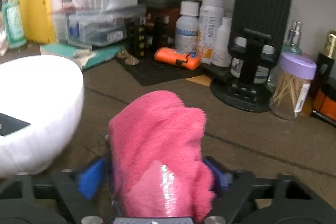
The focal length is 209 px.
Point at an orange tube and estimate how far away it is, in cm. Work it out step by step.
Position in the image: (178, 56)
Endpoints: (155, 52), (199, 64)
Span in the image = √((199 − 155)² + (64 − 52)²) = 46 px
Actual span ≈ 6.8 cm
Depth = focal length × actual span ÷ span in the image = 209 × 6.8 ÷ 46 = 30.9 cm
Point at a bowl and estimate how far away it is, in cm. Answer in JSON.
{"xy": [22, 114], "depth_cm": 16.8}
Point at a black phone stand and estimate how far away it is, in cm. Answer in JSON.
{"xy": [256, 41], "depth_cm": 21.3}
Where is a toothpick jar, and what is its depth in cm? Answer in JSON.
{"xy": [292, 86], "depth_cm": 20.1}
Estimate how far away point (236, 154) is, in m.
0.18
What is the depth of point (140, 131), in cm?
10.5
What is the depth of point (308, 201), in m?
0.05
